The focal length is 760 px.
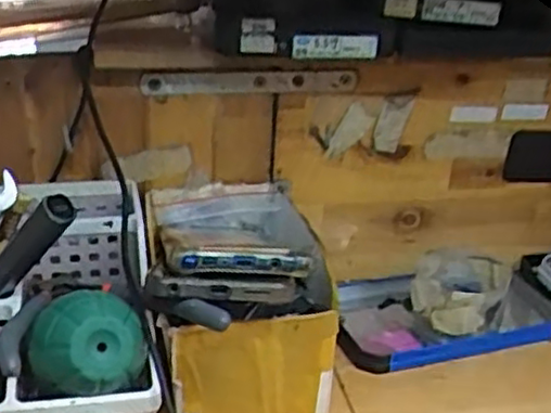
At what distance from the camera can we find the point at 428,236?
1.969 ft

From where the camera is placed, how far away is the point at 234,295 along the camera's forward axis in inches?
15.29

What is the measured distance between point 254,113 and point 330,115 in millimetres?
54

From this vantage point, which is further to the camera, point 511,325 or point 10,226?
point 511,325

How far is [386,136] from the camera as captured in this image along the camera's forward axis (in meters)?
0.544

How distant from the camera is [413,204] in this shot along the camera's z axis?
58.3 cm

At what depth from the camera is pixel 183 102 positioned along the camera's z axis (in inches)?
21.01

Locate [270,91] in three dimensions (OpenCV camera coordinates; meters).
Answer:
(-0.004, -0.080, 0.533)

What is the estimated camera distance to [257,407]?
1.452 ft

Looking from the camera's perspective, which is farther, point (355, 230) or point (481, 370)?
point (355, 230)

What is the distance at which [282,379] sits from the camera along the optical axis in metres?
0.435

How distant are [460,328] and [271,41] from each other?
236 millimetres

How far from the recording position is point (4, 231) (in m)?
0.457

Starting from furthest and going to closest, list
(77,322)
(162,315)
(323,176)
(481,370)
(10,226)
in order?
(323,176) > (481,370) > (10,226) > (162,315) > (77,322)

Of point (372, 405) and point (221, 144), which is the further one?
point (221, 144)

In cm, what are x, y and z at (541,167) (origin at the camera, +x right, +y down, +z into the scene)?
(19.5, -2.9, 56.9)

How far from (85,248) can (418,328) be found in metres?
0.247

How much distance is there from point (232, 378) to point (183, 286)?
0.074 m

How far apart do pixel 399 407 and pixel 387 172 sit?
173 millimetres

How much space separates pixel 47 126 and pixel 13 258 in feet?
0.467

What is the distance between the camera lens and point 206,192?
0.555 metres

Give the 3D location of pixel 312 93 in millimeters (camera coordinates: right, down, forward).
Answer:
(26, -79, 534)

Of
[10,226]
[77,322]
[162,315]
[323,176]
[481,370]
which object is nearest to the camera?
[77,322]
